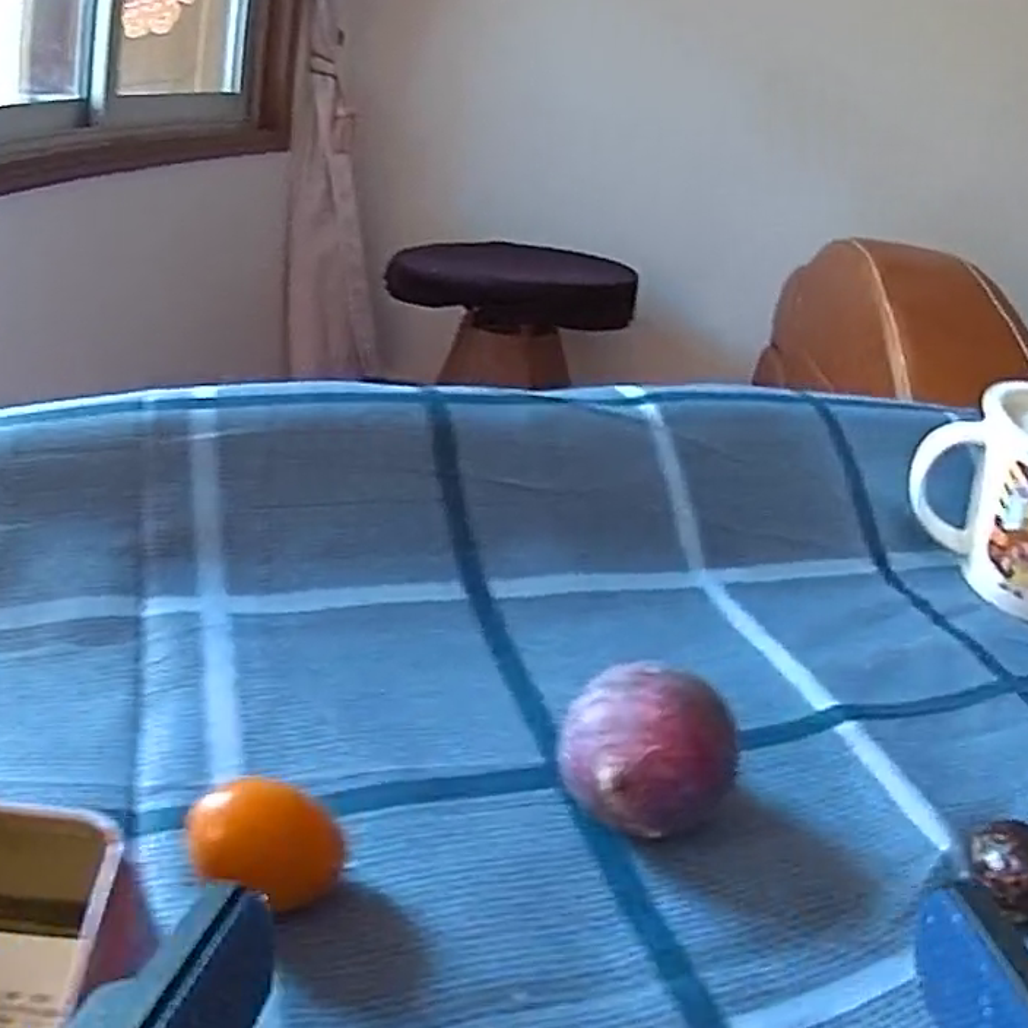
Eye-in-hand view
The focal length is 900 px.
Query: If the dark glossy round pastry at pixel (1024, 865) slid into the reddish-purple fruit at pixel (651, 733), which way would the reddish-purple fruit at pixel (651, 733) get knocked from the camera's view, left or right?
A. left B. right
Result: A
Query: To place a cup beside the dark glossy round pastry on the side away from the reddish-purple fruit at pixel (651, 733), should it go right or left of the dark glossy round pastry in the image?
A. right B. left
Result: A
